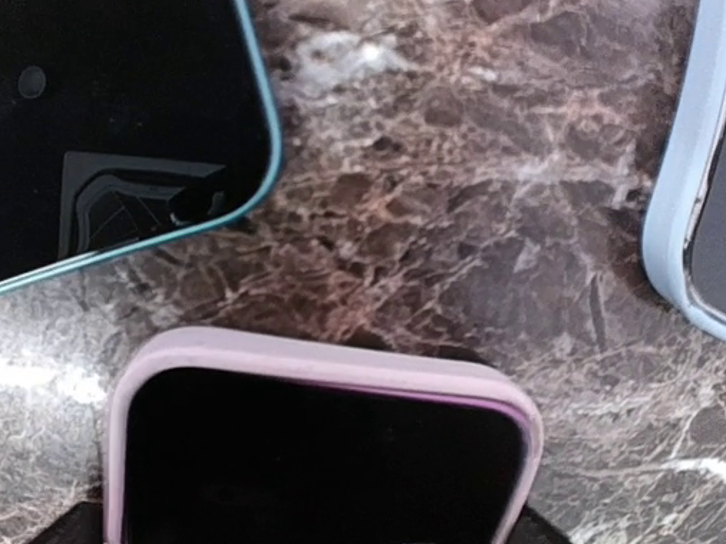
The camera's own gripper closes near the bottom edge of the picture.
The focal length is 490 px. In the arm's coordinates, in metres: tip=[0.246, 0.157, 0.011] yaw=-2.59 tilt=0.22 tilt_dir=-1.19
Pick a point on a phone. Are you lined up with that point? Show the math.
Phone: at (299, 484)
Where the gripper would land: (298, 535)
Offset right in the picture: about 0.000 m
Offset up in the picture: about 0.020 m
Picture right, in the arm's axes = (cos(yaw), sin(yaw)) = (cos(-2.59), sin(-2.59)) = (-0.852, -0.524)
Picture up, in the arm's axes = (-sin(yaw), cos(yaw)) = (0.524, -0.852)
Move = offset right * picture right + offset up * picture up = 0.000 * (-0.852, -0.524) + 0.020 * (0.524, -0.852) = (0.010, -0.017) m
Target = tip + move = (0.246, 0.157) + (0.010, -0.017) = (0.256, 0.140) m
Length of the move = sqrt(0.010^2 + (-0.017)^2) = 0.01972 m
Lined up (within 0.02 m)? 0.01972 < 0.02, so yes
